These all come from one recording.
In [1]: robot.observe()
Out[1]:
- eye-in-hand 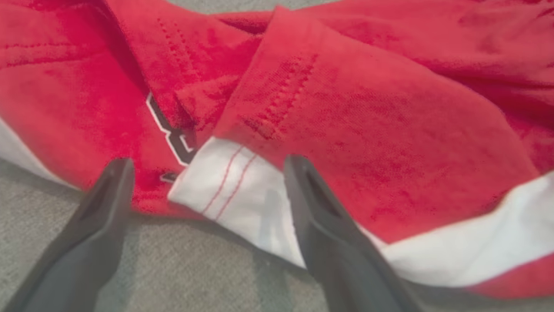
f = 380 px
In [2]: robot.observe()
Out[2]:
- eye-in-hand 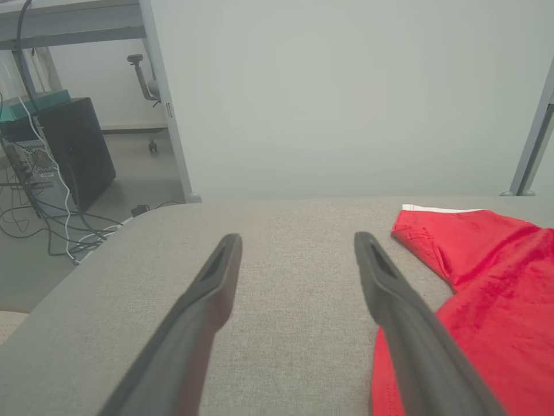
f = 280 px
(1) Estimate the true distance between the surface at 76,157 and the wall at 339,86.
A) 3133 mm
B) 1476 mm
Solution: B
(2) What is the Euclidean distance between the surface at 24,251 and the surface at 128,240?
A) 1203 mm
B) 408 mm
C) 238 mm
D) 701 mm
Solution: A
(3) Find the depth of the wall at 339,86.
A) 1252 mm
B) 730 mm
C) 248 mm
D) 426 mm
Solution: B
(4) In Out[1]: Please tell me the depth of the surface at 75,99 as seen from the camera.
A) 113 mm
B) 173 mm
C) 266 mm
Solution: A
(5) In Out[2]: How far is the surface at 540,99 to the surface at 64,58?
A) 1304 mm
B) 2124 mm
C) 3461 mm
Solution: C
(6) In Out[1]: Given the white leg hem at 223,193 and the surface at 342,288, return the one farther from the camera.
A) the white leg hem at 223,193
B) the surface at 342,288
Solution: A
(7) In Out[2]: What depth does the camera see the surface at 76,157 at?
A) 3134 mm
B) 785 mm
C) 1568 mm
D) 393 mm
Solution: C
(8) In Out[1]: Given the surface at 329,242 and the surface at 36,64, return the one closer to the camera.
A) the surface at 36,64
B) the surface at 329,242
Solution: B
